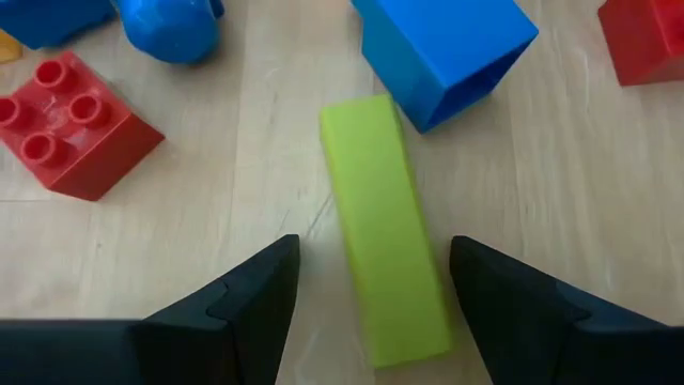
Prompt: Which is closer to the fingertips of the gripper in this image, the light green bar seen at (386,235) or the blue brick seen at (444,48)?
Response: The light green bar.

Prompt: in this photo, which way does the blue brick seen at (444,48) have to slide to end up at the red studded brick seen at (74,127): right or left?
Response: Left.

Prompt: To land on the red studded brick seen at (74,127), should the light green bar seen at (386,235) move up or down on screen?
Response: Up.

